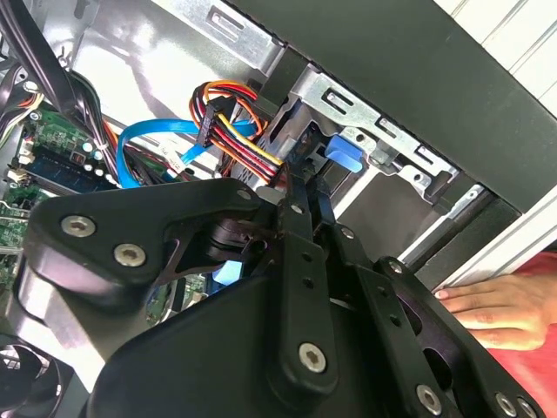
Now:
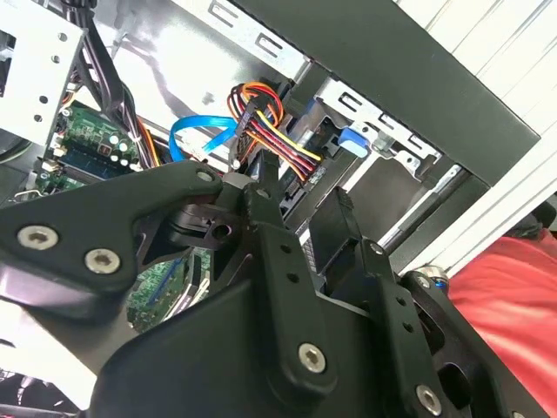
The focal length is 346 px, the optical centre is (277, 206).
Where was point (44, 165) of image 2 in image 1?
[10, 173]
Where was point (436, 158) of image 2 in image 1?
[451, 175]
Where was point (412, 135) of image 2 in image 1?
[419, 146]
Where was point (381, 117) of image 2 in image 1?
[379, 122]
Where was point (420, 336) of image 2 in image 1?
on the gripper
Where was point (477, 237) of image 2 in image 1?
[498, 262]
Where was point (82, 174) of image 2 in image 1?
[52, 185]
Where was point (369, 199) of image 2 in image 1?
[371, 222]
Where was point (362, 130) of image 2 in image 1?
[356, 138]
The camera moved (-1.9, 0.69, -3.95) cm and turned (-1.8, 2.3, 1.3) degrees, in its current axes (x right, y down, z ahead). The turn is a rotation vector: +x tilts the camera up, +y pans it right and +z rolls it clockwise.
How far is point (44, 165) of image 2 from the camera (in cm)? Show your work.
Match in image 1: (10, 173)
Lens distortion: small
With the camera's turn undone = (10, 173) rotated by (1.8, -2.3, -1.3) degrees = (-15, 167)
Disparity in x = -15 − 44 = -59 px
Pixels from centre = -15 − 277 = -292 px
Depth = (focal length × move right − pixels from centre × move ahead) / disparity = (346 × (-1.9) − (-292) × (-3.95)) / (-59) = (-657.4 − 1153.4) / (-59) = -1810.8 / (-59) = 30.7 cm
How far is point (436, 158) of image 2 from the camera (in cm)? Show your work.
Match in image 1: (451, 175)
Lens distortion: small
With the camera's turn undone = (451, 175) rotated by (1.8, -2.3, -1.3) degrees = (434, 161)
Disparity in y = 161 − 158 = 3 px, too small to triangulate
Depth ≈ 19.3 cm
